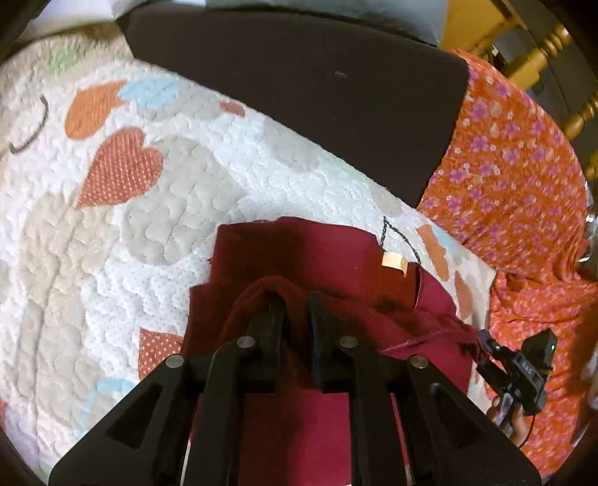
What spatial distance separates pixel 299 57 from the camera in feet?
0.755

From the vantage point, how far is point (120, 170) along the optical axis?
0.162m

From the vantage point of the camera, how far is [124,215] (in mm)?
156

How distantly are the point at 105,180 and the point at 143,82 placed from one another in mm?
168

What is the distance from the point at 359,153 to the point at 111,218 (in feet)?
1.096

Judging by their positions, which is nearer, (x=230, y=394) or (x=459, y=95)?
(x=230, y=394)

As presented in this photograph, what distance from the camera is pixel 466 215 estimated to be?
376 millimetres

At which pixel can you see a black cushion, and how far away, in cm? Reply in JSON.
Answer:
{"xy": [318, 94], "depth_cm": 26.8}

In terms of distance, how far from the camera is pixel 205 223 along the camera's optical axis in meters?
0.190

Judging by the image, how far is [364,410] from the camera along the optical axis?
0.155ft

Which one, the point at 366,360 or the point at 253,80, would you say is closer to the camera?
the point at 366,360

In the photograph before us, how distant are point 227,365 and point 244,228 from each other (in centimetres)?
12.6

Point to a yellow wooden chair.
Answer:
(542, 45)

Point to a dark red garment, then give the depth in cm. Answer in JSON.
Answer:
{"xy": [321, 258], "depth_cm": 20.8}

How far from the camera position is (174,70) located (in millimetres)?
244

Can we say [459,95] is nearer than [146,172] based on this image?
No

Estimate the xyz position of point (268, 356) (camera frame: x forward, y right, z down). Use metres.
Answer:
(0.073, -0.009, 0.038)

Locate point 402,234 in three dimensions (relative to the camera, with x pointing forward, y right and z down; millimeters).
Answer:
(307, 153, -16)

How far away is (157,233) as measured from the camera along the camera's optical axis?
167 mm

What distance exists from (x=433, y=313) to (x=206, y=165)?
0.334 meters
